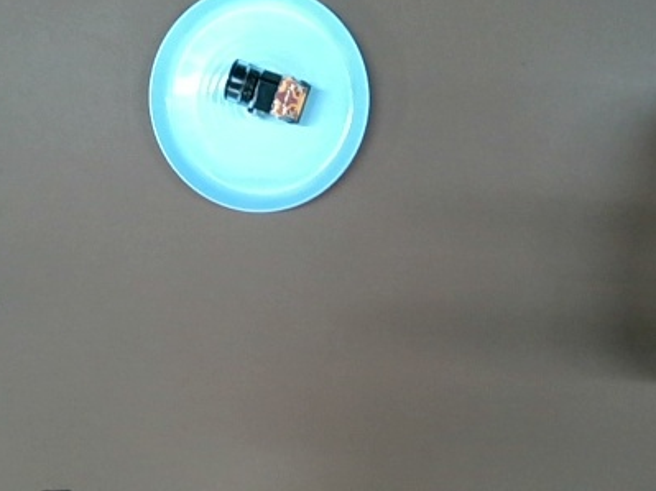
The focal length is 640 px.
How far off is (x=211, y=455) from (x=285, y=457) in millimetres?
74

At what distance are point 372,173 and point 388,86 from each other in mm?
74

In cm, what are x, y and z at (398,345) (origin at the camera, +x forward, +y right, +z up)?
(59.0, 6.5, -9.4)

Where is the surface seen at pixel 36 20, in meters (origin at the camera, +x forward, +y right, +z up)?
(0.549, -0.251, 0.194)

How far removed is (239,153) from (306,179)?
0.063 meters

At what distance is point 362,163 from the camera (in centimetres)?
56.4

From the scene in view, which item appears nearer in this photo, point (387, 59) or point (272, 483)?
point (387, 59)

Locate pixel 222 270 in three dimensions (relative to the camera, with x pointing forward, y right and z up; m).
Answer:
(0.582, -0.097, -0.023)

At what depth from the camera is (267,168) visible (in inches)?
22.07

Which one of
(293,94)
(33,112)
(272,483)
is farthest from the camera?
(272,483)

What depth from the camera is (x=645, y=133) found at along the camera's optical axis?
1.816 ft

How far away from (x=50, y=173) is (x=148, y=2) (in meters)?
0.174

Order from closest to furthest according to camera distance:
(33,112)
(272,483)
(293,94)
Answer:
(293,94), (33,112), (272,483)

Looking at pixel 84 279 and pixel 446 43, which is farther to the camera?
pixel 84 279

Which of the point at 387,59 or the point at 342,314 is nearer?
the point at 387,59

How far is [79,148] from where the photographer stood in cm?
56.7

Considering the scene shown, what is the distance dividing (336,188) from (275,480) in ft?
0.964

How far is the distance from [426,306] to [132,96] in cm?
32.1

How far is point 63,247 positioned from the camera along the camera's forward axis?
22.92 inches

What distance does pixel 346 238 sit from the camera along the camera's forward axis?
1.887 ft

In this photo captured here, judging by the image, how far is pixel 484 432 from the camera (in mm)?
603

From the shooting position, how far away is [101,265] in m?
0.585

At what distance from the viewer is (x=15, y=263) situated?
0.586m
